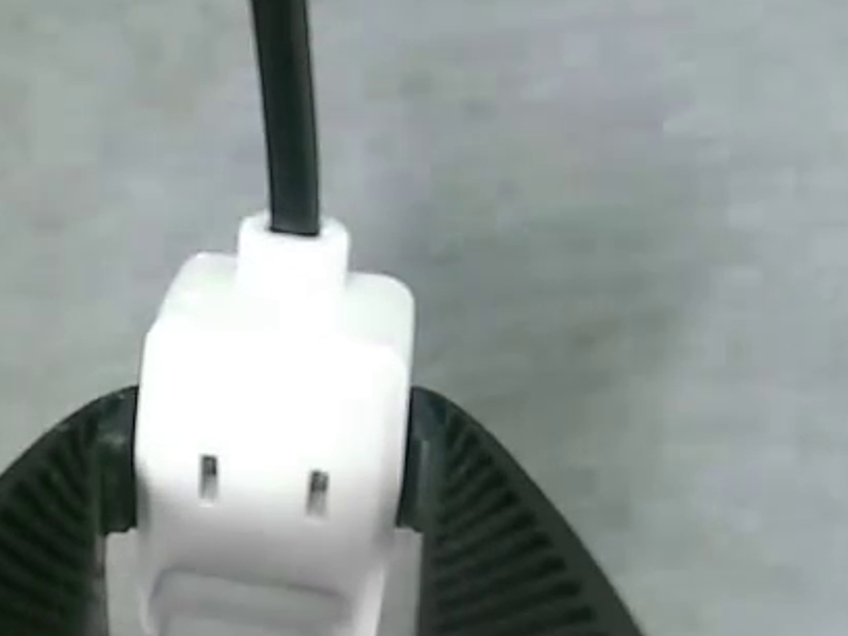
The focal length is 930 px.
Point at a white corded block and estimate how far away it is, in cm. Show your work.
Position in the image: (277, 368)
Edge pixels: (136, 439), (401, 464)
Span in pixels = sqrt((401 - 136)^2 + (464 - 439)^2) = 266 px
Real span: about 3.3 cm
Distance from the camera = focal length * real span / span in pixels = 930 * 3.3 / 266 = 11.5 cm
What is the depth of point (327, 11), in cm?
19.0
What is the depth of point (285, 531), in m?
0.116
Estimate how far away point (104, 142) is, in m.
0.187
